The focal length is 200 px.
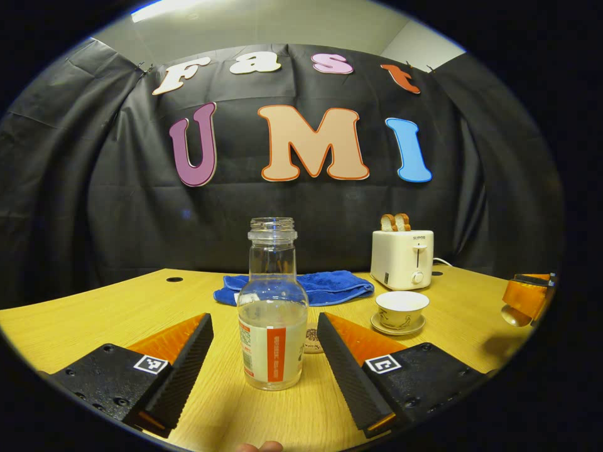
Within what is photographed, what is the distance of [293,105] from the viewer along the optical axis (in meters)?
0.57

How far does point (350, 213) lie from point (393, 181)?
20.4cm

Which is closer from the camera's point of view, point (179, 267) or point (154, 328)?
point (154, 328)

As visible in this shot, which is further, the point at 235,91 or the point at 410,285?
the point at 235,91

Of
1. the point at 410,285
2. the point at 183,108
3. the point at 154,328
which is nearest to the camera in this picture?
the point at 154,328

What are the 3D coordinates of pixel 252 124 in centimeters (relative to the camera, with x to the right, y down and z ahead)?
(-14.3, -37.6, 56.0)

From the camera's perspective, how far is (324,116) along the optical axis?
0.57 meters

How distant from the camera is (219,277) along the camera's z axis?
57.8cm

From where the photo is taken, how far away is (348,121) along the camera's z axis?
0.58 m

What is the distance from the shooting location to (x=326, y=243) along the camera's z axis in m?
0.62

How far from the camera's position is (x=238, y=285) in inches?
16.83

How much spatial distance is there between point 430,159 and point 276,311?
785 mm

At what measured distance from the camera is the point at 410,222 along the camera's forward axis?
623mm

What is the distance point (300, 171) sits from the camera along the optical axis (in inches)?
22.84

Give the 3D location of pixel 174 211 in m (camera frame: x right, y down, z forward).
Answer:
(-0.436, -0.061, 0.591)

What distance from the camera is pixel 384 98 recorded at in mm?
596

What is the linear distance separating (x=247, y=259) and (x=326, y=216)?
11.67 inches

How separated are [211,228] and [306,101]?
598 millimetres

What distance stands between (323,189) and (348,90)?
47.5cm

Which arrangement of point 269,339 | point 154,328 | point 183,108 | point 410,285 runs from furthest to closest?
point 183,108, point 410,285, point 154,328, point 269,339

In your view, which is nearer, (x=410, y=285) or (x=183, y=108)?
(x=410, y=285)

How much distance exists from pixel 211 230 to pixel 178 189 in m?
0.21

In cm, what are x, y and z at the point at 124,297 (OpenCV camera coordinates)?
(-41.5, 20.0, 31.2)
